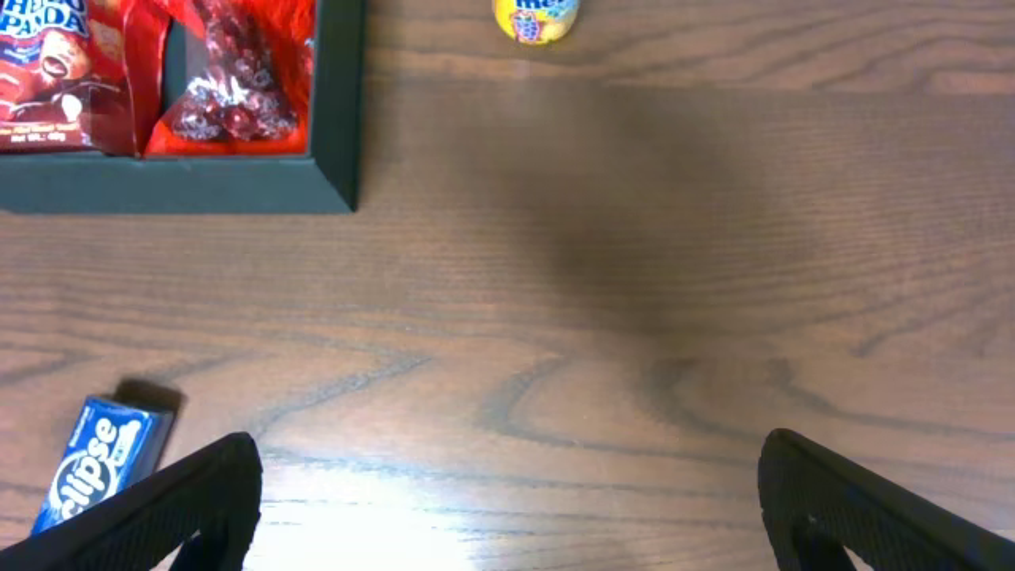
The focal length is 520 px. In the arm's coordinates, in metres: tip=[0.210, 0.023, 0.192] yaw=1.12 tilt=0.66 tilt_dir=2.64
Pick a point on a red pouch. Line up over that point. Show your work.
Red pouch: pixel (80, 84)
Where the gripper would land: (491, 426)
Offset right in the picture ≈ -0.220 m
Offset up in the picture ≈ 0.175 m
Picture right, in the arm's axes = (cos(yaw), sin(yaw)) = (cos(1.12), sin(1.12)) = (0.436, 0.900)
Picture up, in the arm's axes = (-sin(yaw), cos(yaw)) = (-0.900, 0.436)
Move = offset right × picture right + offset up × picture up = -0.220 × (0.436, 0.900) + 0.175 × (-0.900, 0.436) = (-0.253, -0.122) m
New position = tip + move = (0.210, 0.023) + (-0.253, -0.122) = (-0.043, -0.099) m
Length of the move = √((-0.253)² + (-0.122)²) = 0.281 m
Already lined up (within 0.02 m)? 0.281 ≥ 0.02, so no
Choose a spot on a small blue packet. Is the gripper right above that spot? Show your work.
Small blue packet: pixel (118, 438)
Where the gripper would land: (491, 426)
Offset right in the picture ≈ -0.192 m
Offset up in the picture ≈ -0.006 m
Picture right, in the arm's axes = (cos(yaw), sin(yaw)) = (cos(1.12), sin(1.12)) = (0.436, 0.900)
Picture up, in the arm's axes = (-sin(yaw), cos(yaw)) = (-0.900, 0.436)
Move = offset right × picture right + offset up × picture up = -0.192 × (0.436, 0.900) + (-0.006) × (-0.900, 0.436) = (-0.078, -0.175) m
New position = tip + move = (0.210, 0.023) + (-0.078, -0.175) = (0.132, -0.152) m
Length of the move = √((-0.078)² + (-0.175)²) = 0.192 m
Lined up (within 0.02 m)? 0.192 ≥ 0.02, so no
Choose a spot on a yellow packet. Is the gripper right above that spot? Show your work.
Yellow packet: pixel (530, 30)
Where the gripper would land: (491, 426)
Offset right in the picture ≈ 0.022 m
Offset up in the picture ≈ 0.245 m
Picture right, in the arm's axes = (cos(yaw), sin(yaw)) = (cos(1.12), sin(1.12)) = (0.436, 0.900)
Picture up, in the arm's axes = (-sin(yaw), cos(yaw)) = (-0.900, 0.436)
Move = offset right × picture right + offset up × picture up = 0.022 × (0.436, 0.900) + 0.245 × (-0.900, 0.436) = (-0.211, 0.127) m
New position = tip + move = (0.210, 0.023) + (-0.211, 0.127) = (-0.001, 0.150) m
Length of the move = √((-0.211)² + 0.127²) = 0.246 m
Lined up (within 0.02 m)? 0.246 ≥ 0.02, so no
